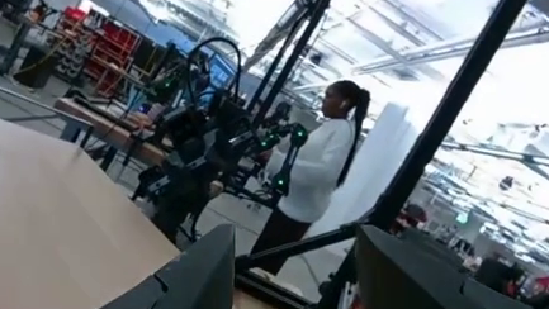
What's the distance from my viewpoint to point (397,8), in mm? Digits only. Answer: 3911
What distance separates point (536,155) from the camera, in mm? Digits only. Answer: 4159
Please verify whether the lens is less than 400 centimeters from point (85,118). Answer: yes
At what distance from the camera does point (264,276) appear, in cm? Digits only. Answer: 85.6
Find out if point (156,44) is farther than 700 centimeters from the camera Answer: no
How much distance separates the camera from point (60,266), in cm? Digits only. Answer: 24.4
